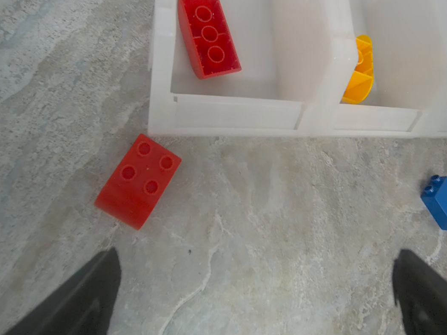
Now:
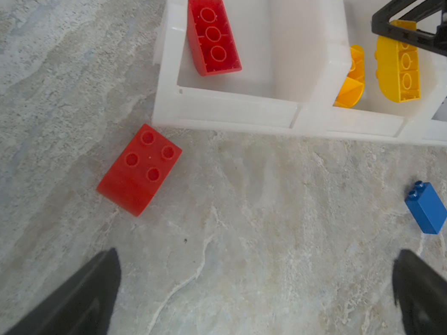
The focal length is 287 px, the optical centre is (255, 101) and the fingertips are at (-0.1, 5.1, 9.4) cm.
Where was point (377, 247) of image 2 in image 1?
[392, 247]
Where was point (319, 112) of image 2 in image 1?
[325, 110]
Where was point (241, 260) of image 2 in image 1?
[249, 269]
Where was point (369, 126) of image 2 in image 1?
[380, 122]
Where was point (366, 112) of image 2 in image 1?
[376, 107]
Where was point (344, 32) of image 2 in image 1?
[349, 24]
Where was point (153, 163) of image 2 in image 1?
[151, 174]
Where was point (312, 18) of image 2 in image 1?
[314, 11]
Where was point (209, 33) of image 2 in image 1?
[206, 33]
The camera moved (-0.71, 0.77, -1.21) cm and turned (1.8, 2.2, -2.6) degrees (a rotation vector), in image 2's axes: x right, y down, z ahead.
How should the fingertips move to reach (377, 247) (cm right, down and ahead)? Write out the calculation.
Match in image 1: (392, 247)
Lens distortion: small
With the camera's turn undone = (392, 247) rotated by (-1.8, -2.2, 2.6) degrees = (374, 262)
Parallax in y = 262 − 247 = 15 px
Pixels from centre = 262 − 101 = 161 px
Depth = (focal length × move down − pixels from centre × move ahead) / parallax = (287 × 0.77 − 161 × (-1.21)) / 15 = (220.99 − (-194.81)) / 15 = 415.8 / 15 = 27.7 cm
Right of the camera ≈ 11.8 cm
Down from the camera ≈ 13.2 cm
From the fingertips = (right, down, depth) − fingertips = (11.8, 13.2, 27.7) − (-0.1, 5.1, 9.4) = (11.9, 8.1, 18.3) cm
Is that point where the fingertips would close? no
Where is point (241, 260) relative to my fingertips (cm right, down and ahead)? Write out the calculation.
Match in image 1: (249, 269)
Lens distortion: small
With the camera's turn undone = (249, 269) rotated by (-1.8, -2.2, 2.6) degrees = (230, 281)
Parallax in y = 281 − 260 = 21 px
Pixels from centre = 281 − 101 = 180 px
Depth = (focal length × move down − pixels from centre × move ahead) / parallax = (287 × 0.77 − 180 × (-1.21)) / 21 = (220.99 − (-217.8)) / 21 = 438.79 / 21 = 20.9 cm
Right of the camera ≈ -1.0 cm
Down from the camera ≈ 10.8 cm
From the fingertips = (right, down, depth) − fingertips = (-1.0, 10.8, 20.9) − (-0.1, 5.1, 9.4) = (-0.9, 5.7, 11.5) cm
Is that point where the fingertips would close? no
